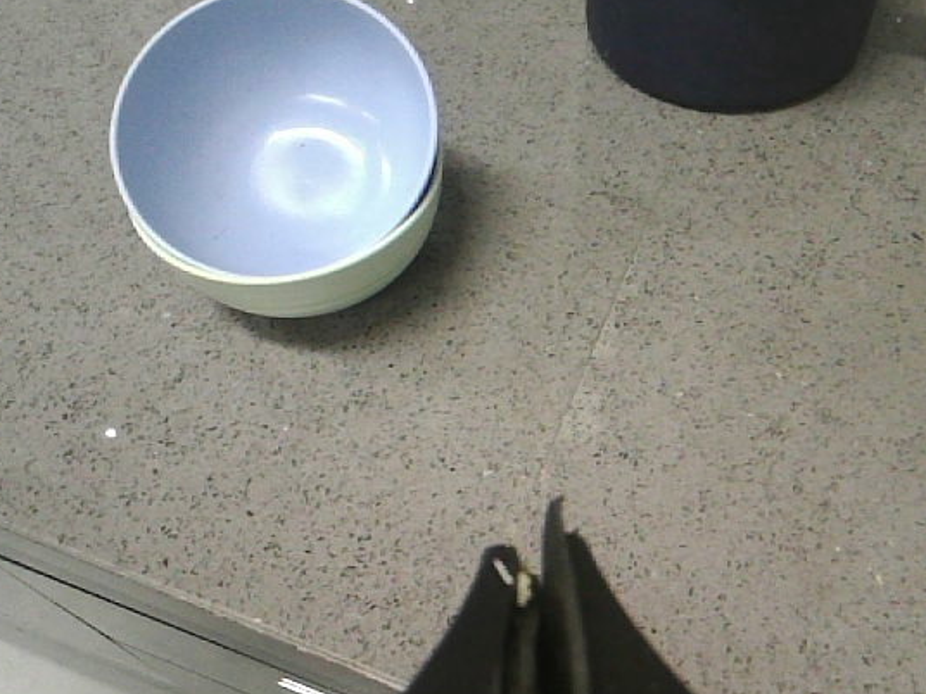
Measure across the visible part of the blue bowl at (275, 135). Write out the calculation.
Real span ≈ 13.2 cm
Edge pixels: (111, 130), (436, 130)
Apparent span = 436 - 111 = 325 px
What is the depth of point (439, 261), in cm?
40.5
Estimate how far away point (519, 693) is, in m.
0.081
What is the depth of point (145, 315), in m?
0.393
